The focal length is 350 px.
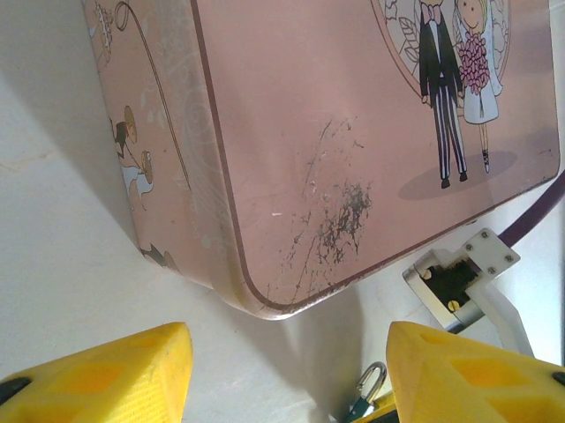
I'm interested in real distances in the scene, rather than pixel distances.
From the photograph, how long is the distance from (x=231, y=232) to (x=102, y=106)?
9.6 cm

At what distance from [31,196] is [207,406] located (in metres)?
0.12

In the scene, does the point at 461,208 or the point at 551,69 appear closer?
the point at 461,208

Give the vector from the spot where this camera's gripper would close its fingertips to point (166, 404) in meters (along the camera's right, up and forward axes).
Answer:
(-0.027, -0.008, -0.018)

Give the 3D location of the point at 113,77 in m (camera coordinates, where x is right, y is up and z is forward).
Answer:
(-0.060, 0.047, 0.122)

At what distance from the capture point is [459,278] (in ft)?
0.56

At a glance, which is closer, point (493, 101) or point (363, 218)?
point (363, 218)

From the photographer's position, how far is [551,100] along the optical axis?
20.9 centimetres

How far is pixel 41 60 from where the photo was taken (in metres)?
0.12

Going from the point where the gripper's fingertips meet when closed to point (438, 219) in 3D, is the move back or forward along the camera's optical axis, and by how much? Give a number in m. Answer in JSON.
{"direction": "forward", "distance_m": 0.036}

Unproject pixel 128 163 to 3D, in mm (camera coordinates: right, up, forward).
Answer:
(-59, 18, 131)

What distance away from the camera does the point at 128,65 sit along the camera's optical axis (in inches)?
4.24

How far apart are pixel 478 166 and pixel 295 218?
0.10 m

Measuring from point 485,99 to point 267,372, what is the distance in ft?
0.56

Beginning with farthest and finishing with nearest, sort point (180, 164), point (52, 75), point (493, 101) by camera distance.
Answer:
point (493, 101)
point (52, 75)
point (180, 164)

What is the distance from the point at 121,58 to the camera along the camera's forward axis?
111 mm

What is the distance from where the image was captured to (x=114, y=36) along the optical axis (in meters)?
0.11

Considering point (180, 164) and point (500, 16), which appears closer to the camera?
point (180, 164)

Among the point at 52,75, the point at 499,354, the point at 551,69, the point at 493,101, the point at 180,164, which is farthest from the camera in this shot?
the point at 551,69

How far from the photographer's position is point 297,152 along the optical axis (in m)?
0.09

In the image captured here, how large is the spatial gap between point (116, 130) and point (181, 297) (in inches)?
2.99

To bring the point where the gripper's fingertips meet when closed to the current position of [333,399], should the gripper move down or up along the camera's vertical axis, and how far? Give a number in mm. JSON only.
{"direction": "down", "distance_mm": 83}

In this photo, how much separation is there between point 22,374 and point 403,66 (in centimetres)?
13.1

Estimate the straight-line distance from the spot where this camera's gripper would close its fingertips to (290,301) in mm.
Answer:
14

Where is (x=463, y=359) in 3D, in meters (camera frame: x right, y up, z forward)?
(0.037, -0.030, 0.070)

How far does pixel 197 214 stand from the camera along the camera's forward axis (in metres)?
0.09

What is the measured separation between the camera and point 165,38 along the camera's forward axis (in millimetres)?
83
